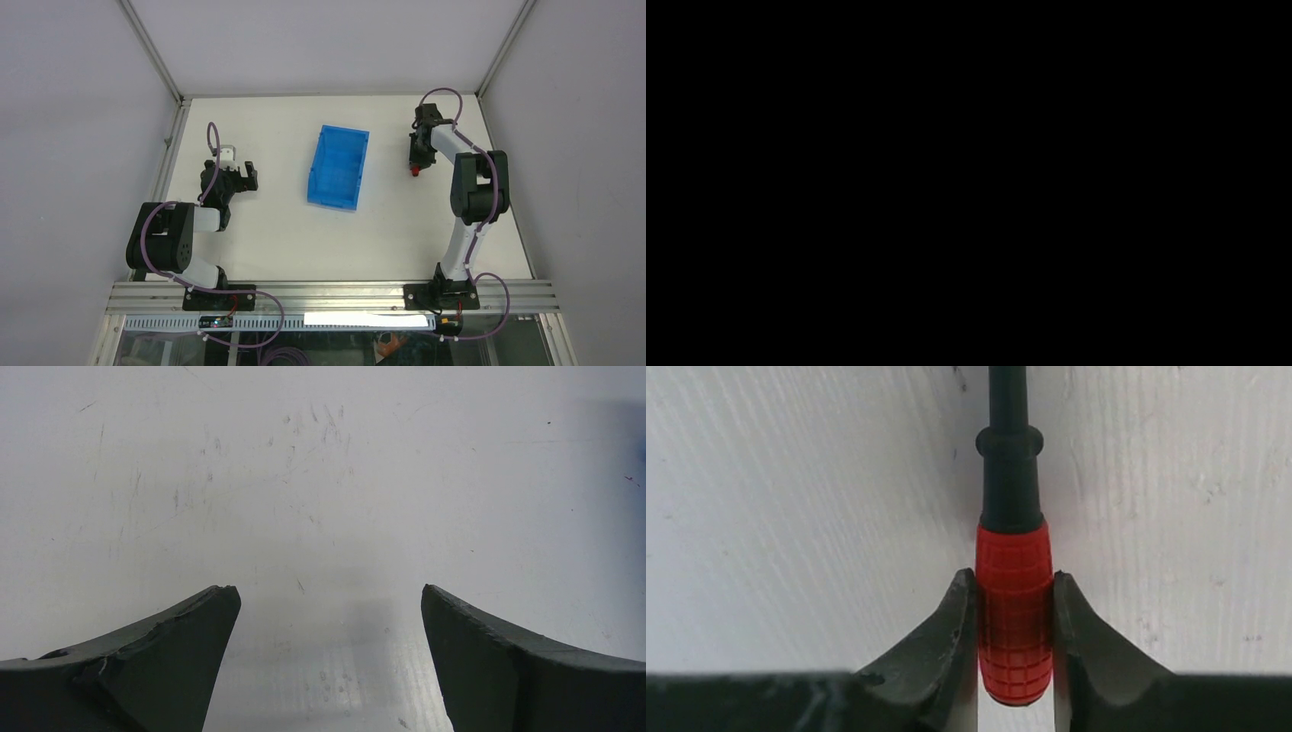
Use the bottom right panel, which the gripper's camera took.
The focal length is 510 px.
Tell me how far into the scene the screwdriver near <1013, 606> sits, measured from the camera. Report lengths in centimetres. 13.2 centimetres
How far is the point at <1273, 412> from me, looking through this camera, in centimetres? 13.3 centimetres
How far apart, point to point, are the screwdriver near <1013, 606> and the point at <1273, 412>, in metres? 0.091 metres
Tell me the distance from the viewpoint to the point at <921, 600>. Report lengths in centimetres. 17.7 centimetres
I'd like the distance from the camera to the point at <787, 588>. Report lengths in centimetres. 17.7 centimetres
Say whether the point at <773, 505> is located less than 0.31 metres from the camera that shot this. yes
